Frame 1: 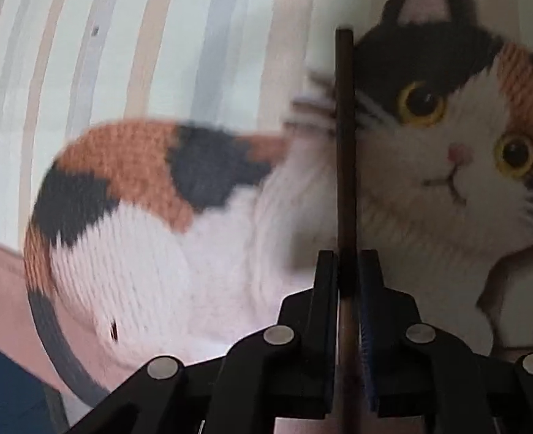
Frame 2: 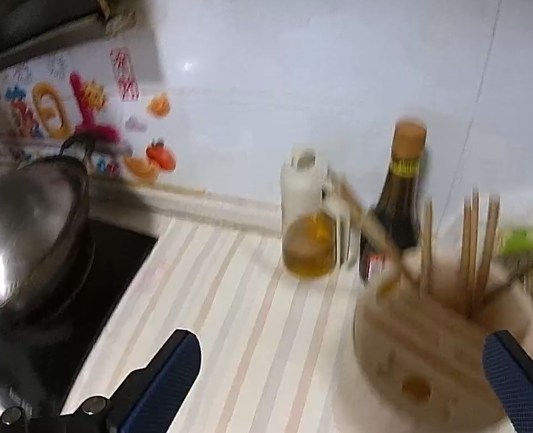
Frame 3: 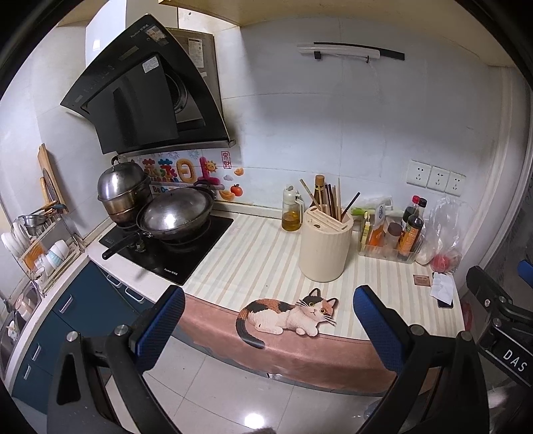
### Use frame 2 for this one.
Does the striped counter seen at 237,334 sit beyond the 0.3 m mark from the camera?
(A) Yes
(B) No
A

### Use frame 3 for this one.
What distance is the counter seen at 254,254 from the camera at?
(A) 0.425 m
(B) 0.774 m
B

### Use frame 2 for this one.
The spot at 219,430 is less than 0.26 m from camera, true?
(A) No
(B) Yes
A

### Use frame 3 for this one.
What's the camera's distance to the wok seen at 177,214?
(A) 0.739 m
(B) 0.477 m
A

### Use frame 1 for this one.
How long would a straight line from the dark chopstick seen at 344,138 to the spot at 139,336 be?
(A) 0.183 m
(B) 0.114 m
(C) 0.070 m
B

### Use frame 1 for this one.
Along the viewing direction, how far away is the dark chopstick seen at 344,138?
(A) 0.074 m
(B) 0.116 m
B

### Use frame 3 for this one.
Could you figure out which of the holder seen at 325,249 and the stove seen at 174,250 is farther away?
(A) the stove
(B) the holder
A

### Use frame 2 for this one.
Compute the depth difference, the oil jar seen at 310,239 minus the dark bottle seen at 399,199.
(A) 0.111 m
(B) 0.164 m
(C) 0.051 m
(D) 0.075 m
D

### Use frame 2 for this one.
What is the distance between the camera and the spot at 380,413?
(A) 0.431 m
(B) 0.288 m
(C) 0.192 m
C

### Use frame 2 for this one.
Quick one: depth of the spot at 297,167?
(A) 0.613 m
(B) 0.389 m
B

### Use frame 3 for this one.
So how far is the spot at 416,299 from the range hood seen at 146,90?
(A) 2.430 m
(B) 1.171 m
B

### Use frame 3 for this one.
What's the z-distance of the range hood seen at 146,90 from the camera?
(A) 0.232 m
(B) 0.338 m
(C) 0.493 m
C

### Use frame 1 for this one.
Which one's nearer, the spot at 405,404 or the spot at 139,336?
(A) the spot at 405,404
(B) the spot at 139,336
A

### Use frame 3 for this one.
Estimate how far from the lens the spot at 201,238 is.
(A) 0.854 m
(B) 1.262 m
A

